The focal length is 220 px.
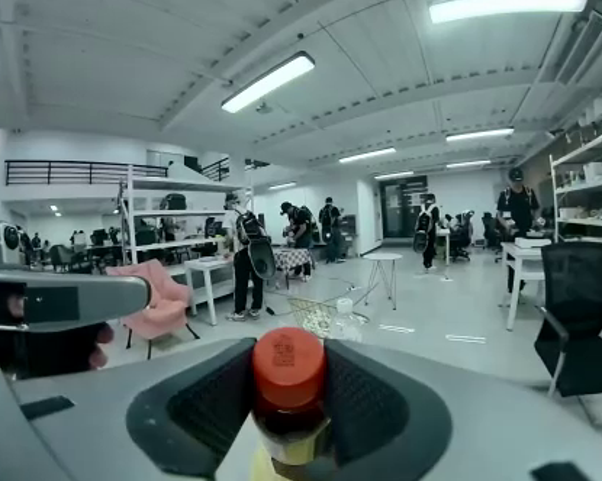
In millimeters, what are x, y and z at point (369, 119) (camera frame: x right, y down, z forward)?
(1243, -2162, 3550)

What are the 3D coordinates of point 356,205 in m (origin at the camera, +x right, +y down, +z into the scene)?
(1.462, -0.935, 5.672)

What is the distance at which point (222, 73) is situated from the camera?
5.934 feet

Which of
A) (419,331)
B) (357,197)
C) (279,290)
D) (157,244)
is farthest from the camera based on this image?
(357,197)

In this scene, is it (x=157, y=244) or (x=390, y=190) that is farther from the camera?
(x=390, y=190)

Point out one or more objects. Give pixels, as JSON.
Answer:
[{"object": "small bottle", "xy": [286, 381]}]

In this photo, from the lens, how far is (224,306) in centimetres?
314.7

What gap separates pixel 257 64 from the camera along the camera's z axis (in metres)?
1.945

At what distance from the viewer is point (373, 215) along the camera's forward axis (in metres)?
6.040

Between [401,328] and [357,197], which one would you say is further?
[357,197]

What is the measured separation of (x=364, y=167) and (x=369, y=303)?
4031 mm

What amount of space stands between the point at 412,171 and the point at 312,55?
442.2cm

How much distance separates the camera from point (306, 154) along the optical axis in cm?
545.4

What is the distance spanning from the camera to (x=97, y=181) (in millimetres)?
6442

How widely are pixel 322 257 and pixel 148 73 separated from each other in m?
5.537

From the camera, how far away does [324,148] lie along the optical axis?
5031mm

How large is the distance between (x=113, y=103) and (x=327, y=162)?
4.688m

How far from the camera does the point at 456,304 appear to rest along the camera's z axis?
2.490 m
